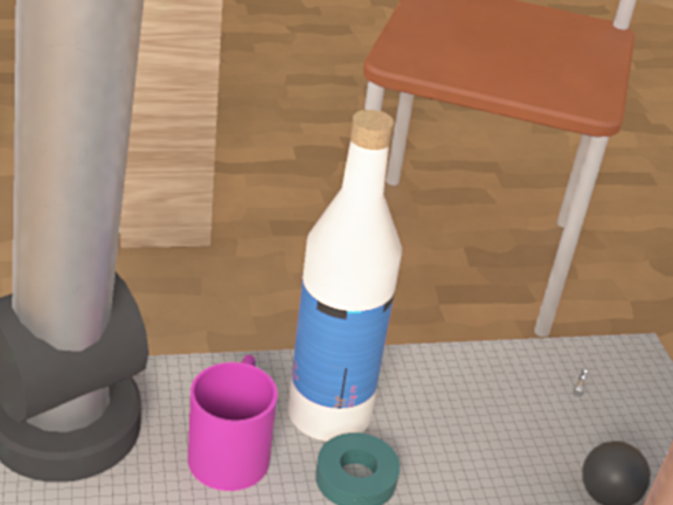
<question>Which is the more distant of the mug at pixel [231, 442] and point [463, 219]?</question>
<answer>That would be point [463, 219].</answer>
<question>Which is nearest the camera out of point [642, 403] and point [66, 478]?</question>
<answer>Point [66, 478] is nearer.</answer>
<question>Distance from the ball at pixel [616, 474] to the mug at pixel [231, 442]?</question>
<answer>It's about 31.5 centimeters.</answer>
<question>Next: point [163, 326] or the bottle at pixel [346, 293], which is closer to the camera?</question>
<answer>It looks like the bottle at pixel [346, 293] is nearer.</answer>
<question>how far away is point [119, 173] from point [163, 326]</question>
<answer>approx 124.5 centimeters</answer>
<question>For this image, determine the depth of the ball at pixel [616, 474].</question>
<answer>The camera is 89.9 centimeters from the ball at pixel [616, 474].</answer>
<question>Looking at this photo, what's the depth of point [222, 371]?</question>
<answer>The camera is 91.1 centimeters from point [222, 371].</answer>
